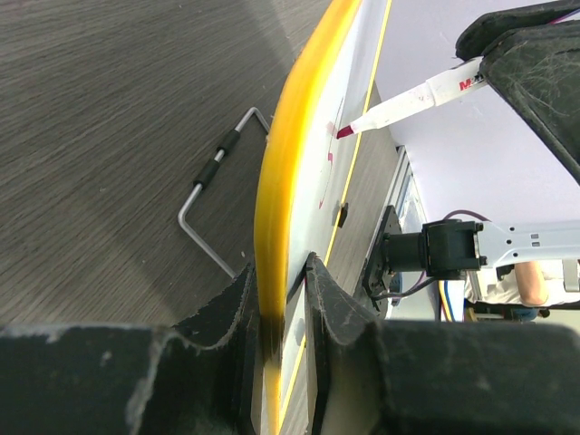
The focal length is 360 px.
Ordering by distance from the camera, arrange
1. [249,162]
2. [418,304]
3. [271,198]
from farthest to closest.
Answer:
[418,304]
[249,162]
[271,198]

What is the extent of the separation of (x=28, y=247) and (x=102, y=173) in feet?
0.185

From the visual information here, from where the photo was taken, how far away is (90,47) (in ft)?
0.678

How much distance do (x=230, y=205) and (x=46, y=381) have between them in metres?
0.266

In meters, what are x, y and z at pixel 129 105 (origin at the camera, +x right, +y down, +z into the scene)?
(-0.103, -0.072, 0.224)

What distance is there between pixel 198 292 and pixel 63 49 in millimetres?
170

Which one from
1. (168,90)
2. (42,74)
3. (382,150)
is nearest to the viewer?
(42,74)

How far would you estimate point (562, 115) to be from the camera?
0.119m

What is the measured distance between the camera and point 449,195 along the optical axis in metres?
0.815

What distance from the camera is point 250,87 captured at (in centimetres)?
33.4

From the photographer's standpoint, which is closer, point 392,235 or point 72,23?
point 72,23

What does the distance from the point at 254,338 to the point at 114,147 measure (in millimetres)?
183

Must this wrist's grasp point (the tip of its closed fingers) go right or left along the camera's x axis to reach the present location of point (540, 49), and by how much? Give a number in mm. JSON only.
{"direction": "right", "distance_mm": 76}

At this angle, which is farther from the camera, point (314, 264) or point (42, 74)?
point (42, 74)

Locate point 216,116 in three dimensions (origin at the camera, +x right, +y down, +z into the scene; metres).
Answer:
(-0.061, -0.084, 0.290)

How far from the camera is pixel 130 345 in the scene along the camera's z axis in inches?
1.28

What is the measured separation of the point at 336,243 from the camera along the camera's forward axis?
45.1 centimetres

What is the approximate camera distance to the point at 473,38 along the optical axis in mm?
117

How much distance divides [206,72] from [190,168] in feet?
0.275

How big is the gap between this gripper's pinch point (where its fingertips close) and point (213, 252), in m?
0.134

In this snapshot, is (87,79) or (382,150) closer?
(87,79)

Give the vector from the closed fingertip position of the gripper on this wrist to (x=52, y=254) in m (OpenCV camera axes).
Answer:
(-0.118, -0.001, 0.030)

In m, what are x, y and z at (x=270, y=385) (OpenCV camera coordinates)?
(-0.007, 0.059, 0.125)

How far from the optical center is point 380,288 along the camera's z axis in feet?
1.773

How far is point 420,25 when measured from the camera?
62.5 cm

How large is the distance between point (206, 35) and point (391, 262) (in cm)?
41.8

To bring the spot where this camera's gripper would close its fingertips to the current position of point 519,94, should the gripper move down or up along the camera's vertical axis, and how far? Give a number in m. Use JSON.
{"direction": "up", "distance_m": 0.058}
